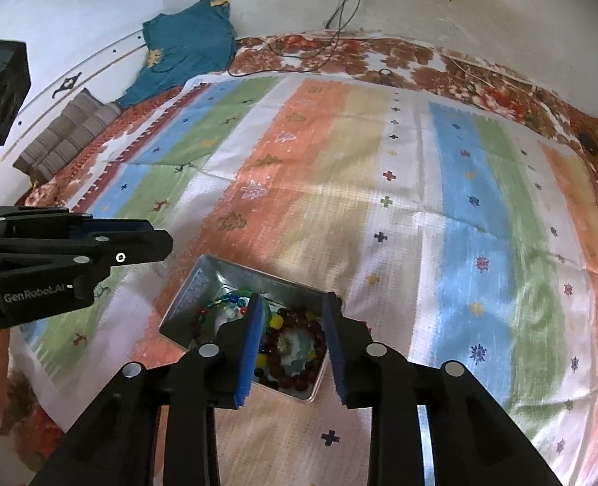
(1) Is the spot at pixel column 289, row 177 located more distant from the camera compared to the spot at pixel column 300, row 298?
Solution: yes
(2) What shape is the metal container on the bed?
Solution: It is a rectangular open box with low sides.
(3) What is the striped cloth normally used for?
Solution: It is normally used to cover a bed.
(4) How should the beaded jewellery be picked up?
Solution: Gently, without pulling on the strings.
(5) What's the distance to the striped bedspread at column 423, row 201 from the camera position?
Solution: 33.3 centimetres
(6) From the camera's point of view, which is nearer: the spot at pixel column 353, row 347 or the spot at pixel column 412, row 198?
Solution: the spot at pixel column 353, row 347
